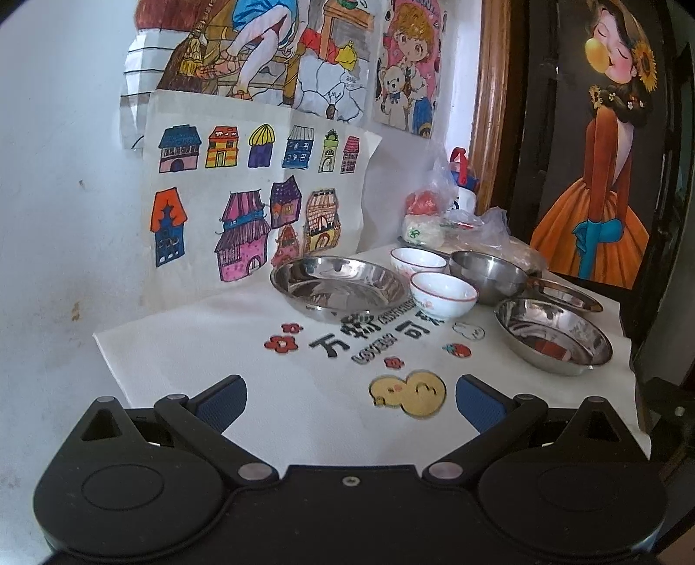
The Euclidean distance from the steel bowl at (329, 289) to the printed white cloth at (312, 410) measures 19.1 centimetres.
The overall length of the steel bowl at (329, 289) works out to 16.1 centimetres.
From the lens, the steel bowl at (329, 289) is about 39.9 centimetres away.
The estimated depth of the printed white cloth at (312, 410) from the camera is 23.5 centimetres.
